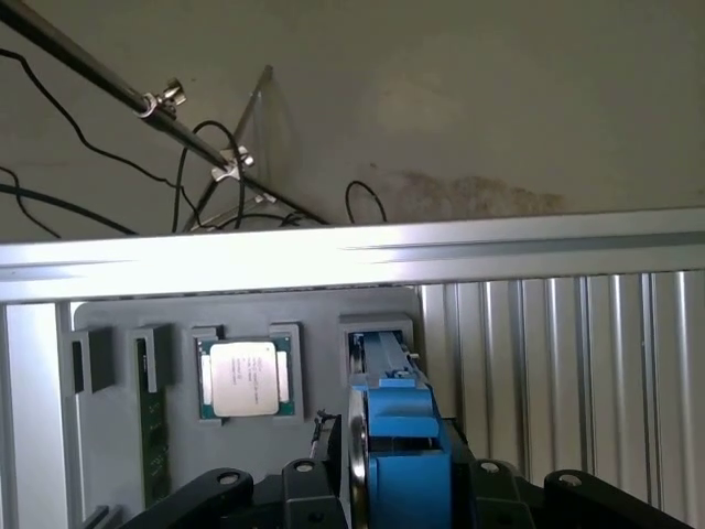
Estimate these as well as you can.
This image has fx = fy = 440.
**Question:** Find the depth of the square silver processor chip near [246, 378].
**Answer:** I'd say 24.5 centimeters.

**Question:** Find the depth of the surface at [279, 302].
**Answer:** I'd say 26.1 centimeters.

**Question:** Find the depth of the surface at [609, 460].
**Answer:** I'd say 26.7 centimeters.

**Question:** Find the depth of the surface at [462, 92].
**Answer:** I'd say 111.8 centimeters.

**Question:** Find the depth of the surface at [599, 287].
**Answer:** I'd say 26.7 centimeters.

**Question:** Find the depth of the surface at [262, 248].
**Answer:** I'd say 26.5 centimeters.

